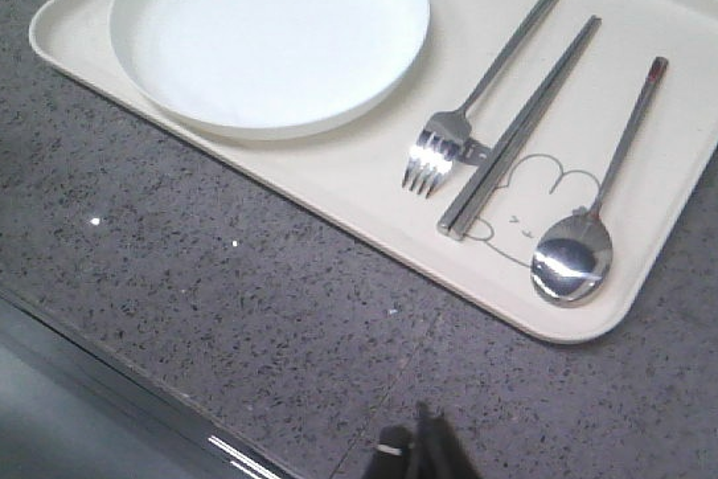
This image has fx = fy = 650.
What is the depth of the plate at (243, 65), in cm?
36.4
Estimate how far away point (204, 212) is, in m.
0.341
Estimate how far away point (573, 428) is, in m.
0.291
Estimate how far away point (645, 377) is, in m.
0.302
